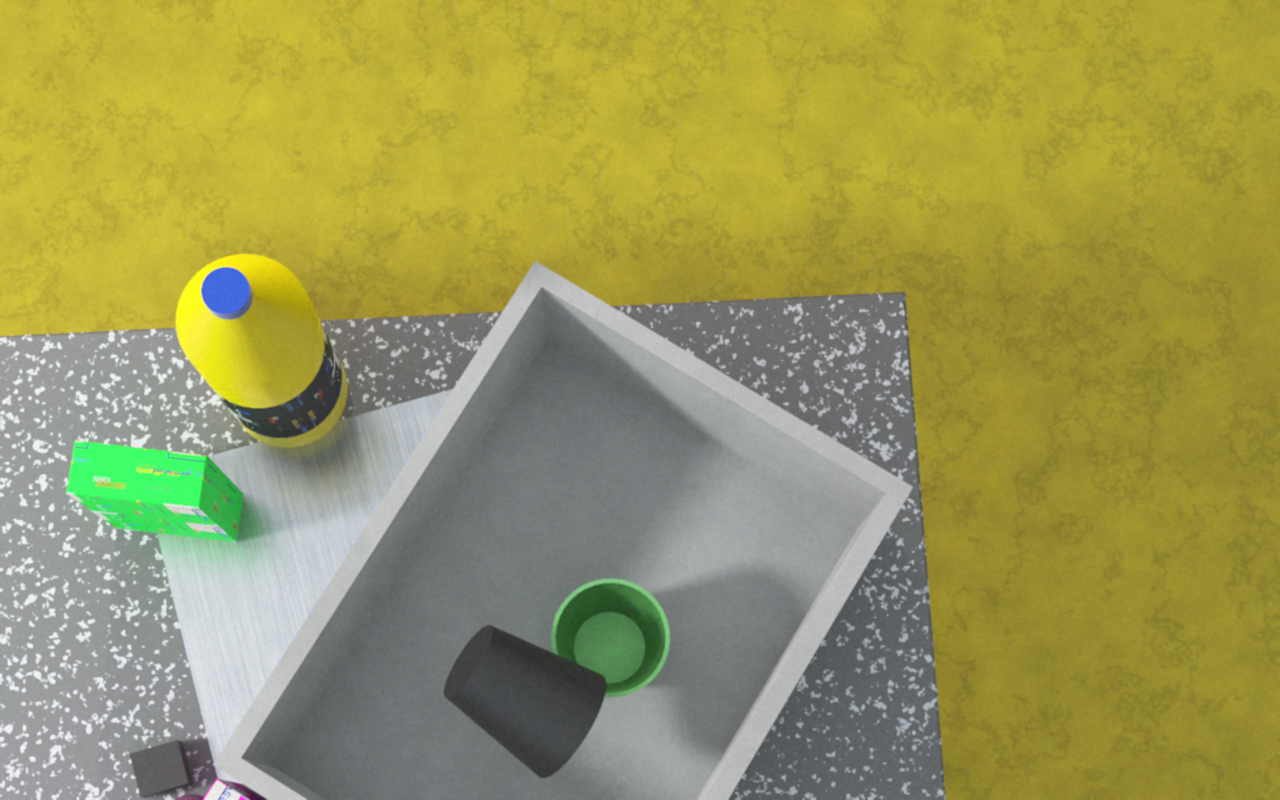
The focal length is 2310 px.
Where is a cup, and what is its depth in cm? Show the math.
Location: (526, 697)
Opposite edges: (461, 653), (585, 736)
Span in pixels = √((585 − 461)² + (736 − 653)²) = 149 px
Real span ≈ 10.2 cm
Depth = focal length × real span ÷ span in pixels = 2310 × 10.2 ÷ 149 = 158.1 cm
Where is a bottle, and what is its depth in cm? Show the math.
Location: (262, 349)
Opposite edges: (214, 391), (314, 311)
Span in pixels = √((314 − 214)² + (391 − 311)²) = 128 px
Real span ≈ 8.7 cm
Depth = focal length × real span ÷ span in pixels = 2310 × 8.7 ÷ 128 = 157.0 cm
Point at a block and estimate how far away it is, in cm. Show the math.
Location: (161, 769)
Opposite edges: (135, 776), (187, 761)
Span in pixels = √((187 − 135)² + (776 − 761)²) = 54 px
Real span ≈ 3.8 cm
Depth = focal length × real span ÷ span in pixels = 2310 × 3.8 ÷ 54 = 162.6 cm
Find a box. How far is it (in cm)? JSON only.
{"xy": [155, 491], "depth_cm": 154.6}
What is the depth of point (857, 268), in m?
2.57
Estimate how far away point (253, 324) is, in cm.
145.7
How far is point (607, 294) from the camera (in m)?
2.56
